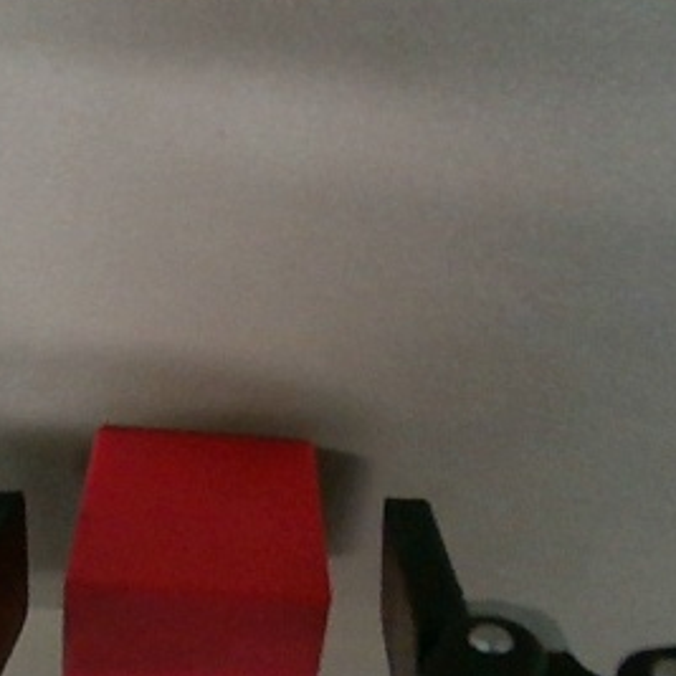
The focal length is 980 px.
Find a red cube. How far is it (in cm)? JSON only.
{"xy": [196, 583], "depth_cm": 13.0}
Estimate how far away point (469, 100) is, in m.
0.13
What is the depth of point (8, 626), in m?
0.15
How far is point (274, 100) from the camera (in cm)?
13.3
